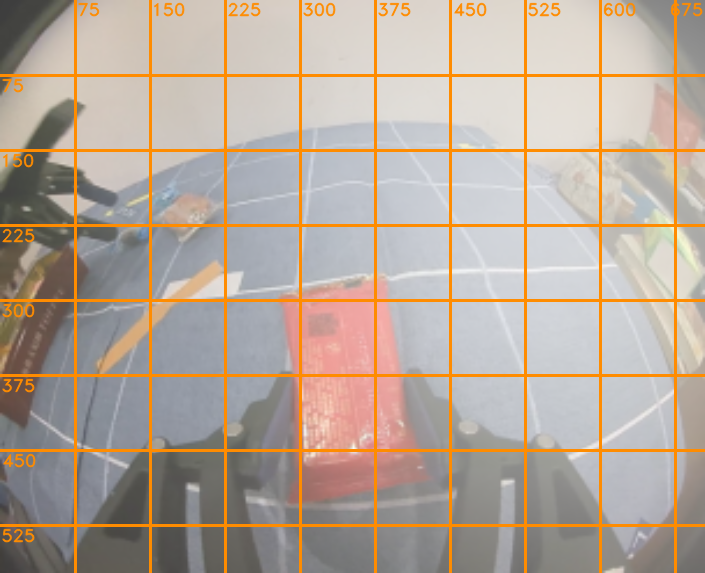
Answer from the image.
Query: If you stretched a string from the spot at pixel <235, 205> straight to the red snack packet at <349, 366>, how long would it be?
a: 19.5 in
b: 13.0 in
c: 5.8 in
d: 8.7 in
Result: d
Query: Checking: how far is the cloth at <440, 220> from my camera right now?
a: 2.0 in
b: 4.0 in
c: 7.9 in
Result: c
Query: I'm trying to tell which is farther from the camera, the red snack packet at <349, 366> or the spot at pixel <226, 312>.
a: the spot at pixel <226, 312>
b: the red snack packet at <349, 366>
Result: a
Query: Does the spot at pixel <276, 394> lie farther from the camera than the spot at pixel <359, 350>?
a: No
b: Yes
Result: a
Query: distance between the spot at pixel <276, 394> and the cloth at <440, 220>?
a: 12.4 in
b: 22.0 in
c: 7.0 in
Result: c
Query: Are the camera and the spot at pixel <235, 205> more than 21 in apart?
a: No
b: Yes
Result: a
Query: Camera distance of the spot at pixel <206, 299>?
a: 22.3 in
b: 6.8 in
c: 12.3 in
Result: b
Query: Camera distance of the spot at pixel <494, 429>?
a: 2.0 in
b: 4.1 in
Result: b
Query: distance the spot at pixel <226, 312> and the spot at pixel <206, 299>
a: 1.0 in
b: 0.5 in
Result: a
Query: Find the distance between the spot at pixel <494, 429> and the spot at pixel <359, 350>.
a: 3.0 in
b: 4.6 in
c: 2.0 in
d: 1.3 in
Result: a
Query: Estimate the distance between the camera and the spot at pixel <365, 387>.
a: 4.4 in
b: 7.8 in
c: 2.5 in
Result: a
